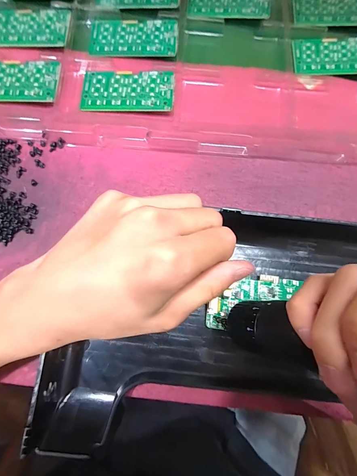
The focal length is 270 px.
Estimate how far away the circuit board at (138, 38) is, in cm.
29.6
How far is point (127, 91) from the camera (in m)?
0.281
